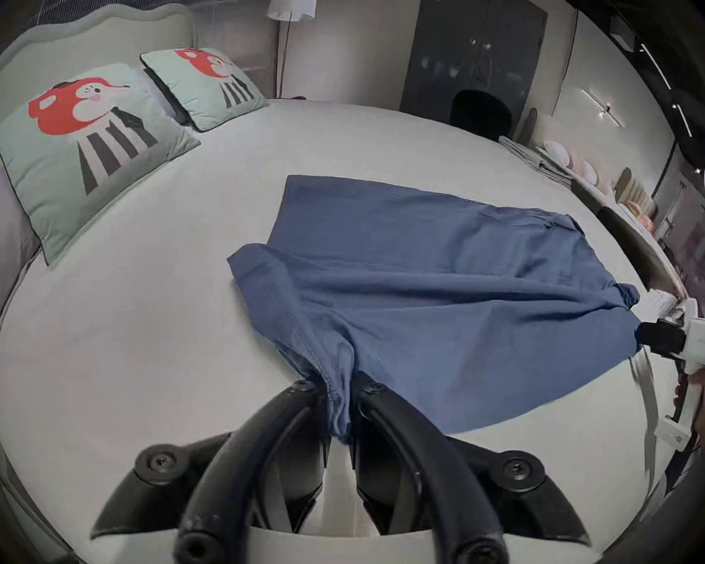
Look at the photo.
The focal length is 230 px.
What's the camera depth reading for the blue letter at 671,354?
I can't find the blue letter in this picture.
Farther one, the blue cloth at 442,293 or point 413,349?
The more distant is the blue cloth at 442,293.
